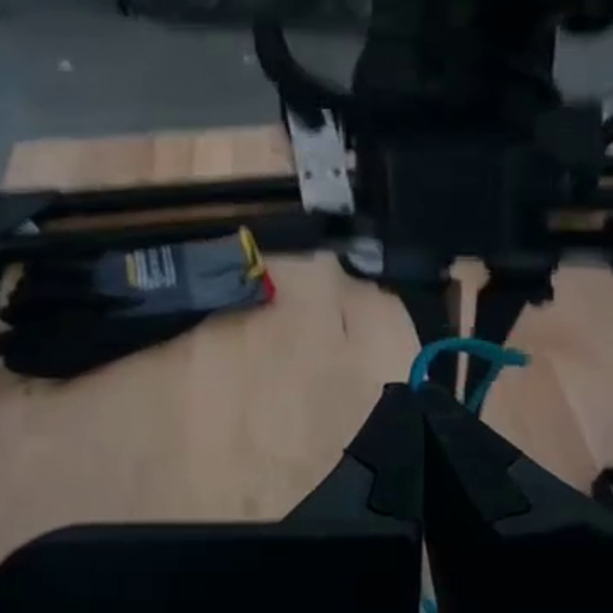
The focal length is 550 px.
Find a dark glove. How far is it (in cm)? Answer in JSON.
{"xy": [99, 305], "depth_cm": 46.2}
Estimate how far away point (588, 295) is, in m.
0.532
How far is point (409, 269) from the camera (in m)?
0.223
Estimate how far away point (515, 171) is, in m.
0.159
